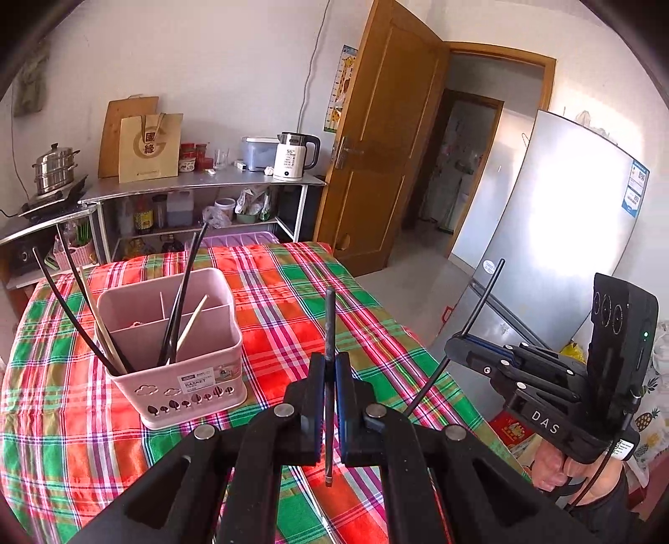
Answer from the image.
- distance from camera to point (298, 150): 1.067 meters
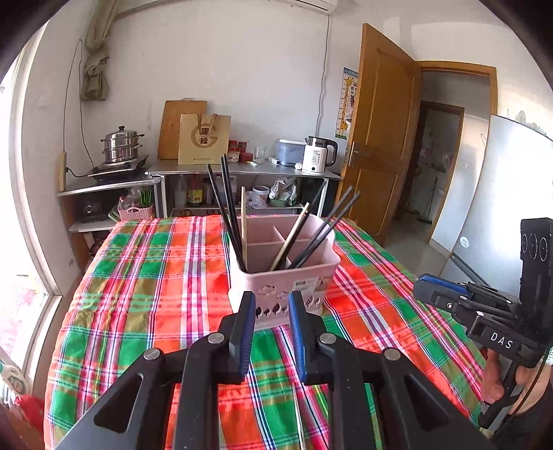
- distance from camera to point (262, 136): 1.474 meters
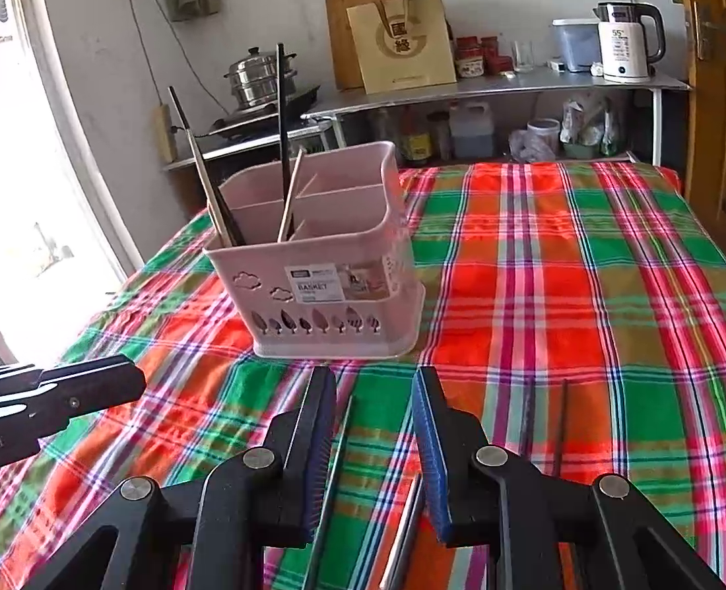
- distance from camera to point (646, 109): 1.043 meters
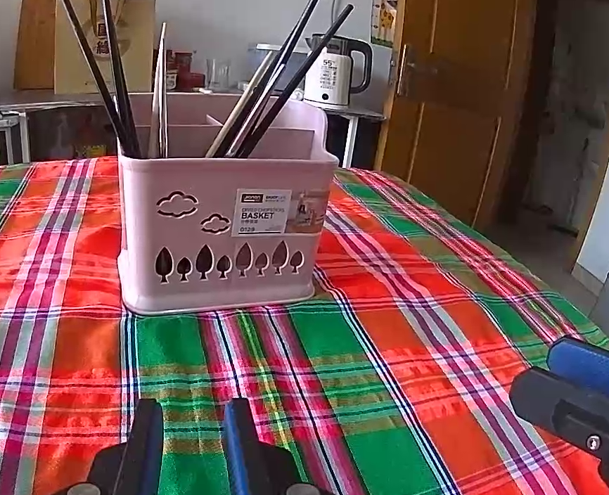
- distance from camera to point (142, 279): 0.276 meters
